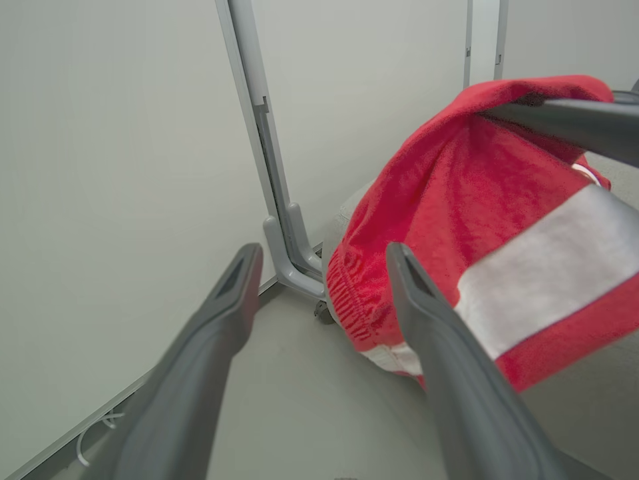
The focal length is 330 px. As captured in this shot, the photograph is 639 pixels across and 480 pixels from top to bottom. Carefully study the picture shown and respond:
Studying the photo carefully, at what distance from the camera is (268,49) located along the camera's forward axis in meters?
0.663

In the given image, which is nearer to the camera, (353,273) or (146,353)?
(353,273)

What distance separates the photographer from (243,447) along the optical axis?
581 millimetres

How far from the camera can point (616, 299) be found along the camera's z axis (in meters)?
0.120

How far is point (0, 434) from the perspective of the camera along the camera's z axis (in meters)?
0.497

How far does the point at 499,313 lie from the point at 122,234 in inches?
23.11

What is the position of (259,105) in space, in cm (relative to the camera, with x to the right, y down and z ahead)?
(-12.7, -28.6, 69.2)

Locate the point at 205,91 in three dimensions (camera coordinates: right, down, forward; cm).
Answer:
(-20.8, -27.3, 59.6)

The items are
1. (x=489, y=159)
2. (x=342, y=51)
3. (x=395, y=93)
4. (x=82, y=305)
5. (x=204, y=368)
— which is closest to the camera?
(x=204, y=368)

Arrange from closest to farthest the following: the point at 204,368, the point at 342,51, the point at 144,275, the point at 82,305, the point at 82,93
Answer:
the point at 204,368, the point at 82,93, the point at 82,305, the point at 144,275, the point at 342,51

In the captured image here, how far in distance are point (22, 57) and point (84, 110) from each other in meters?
0.089

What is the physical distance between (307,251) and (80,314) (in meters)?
0.514

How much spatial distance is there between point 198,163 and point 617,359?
26.19 inches

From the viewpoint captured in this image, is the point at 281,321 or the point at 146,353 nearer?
the point at 146,353

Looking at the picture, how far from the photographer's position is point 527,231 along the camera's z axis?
0.137m

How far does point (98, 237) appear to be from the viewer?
53.4 centimetres

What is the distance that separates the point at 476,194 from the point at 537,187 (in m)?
0.025

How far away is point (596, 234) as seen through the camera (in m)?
0.124

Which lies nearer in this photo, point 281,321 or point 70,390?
point 70,390

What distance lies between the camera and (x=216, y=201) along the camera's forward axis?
674mm

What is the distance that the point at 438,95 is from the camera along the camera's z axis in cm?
122.4

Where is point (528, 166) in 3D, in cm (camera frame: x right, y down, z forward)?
(9.2, -3.2, 13.7)

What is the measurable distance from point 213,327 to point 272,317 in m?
0.793
